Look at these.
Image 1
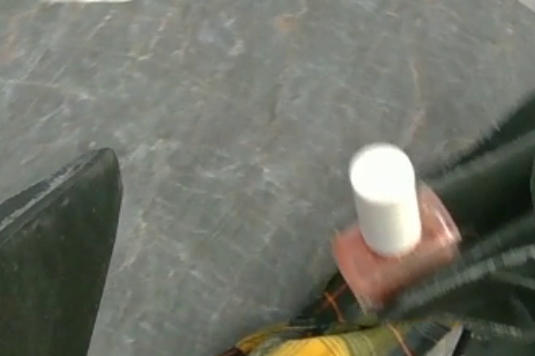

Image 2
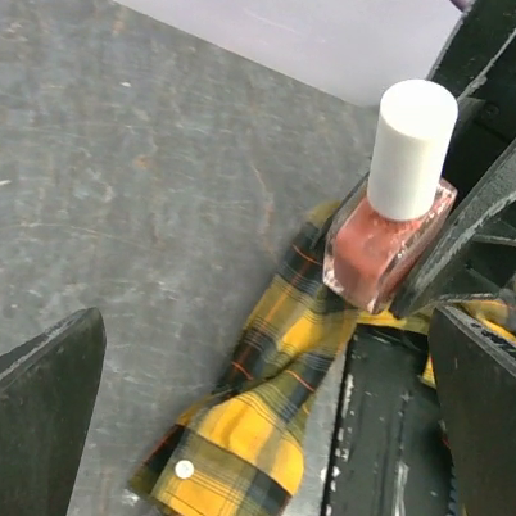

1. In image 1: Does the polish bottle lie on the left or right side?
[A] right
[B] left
A
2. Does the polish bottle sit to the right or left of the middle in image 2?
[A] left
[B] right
B
